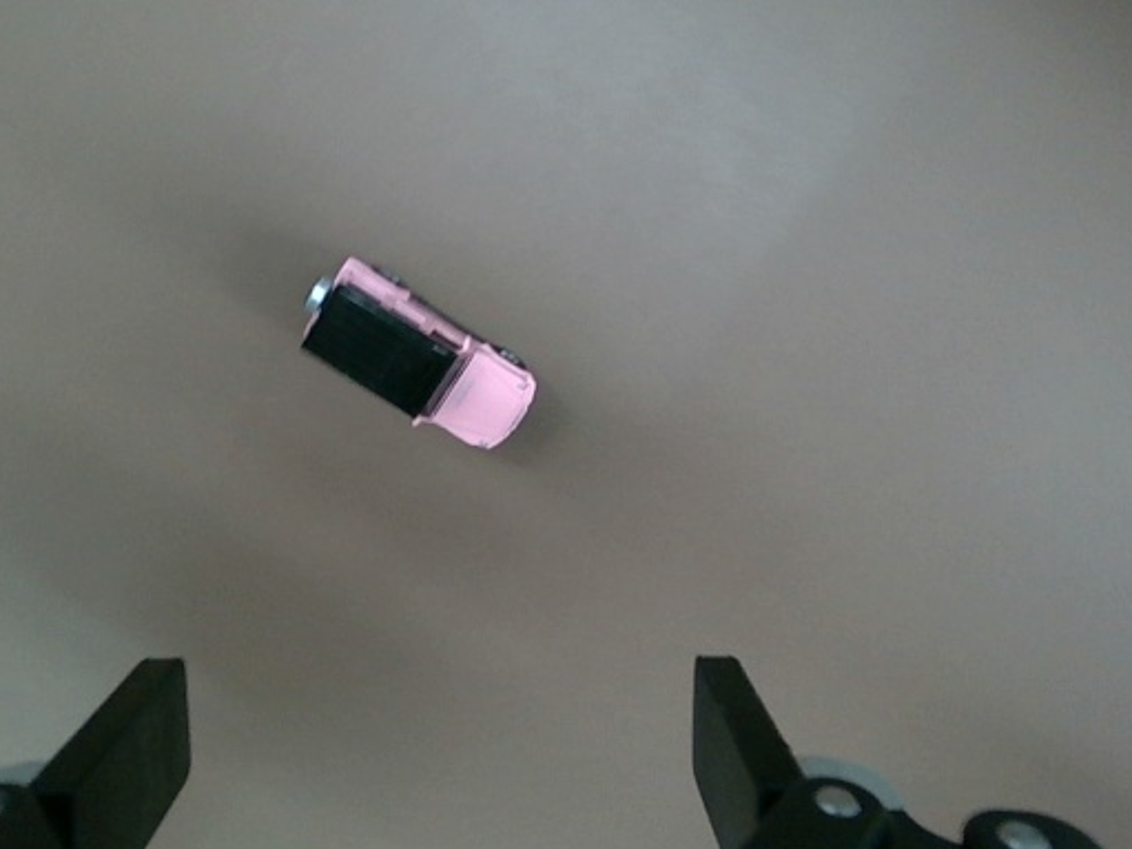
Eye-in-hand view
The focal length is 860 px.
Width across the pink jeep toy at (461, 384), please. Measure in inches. About 2.2 inches
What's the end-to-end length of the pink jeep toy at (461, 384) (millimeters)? About 129 millimeters
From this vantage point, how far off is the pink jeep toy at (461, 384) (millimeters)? About 451 millimeters
